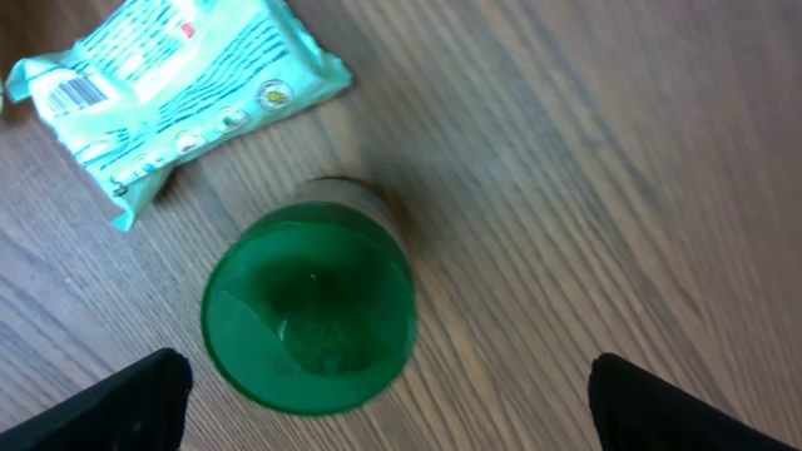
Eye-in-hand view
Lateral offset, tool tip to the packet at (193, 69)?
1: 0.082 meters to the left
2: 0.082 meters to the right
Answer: 1
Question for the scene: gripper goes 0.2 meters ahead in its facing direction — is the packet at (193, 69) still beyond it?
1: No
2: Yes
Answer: 1
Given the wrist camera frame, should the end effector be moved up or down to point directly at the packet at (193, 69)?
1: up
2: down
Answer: 1
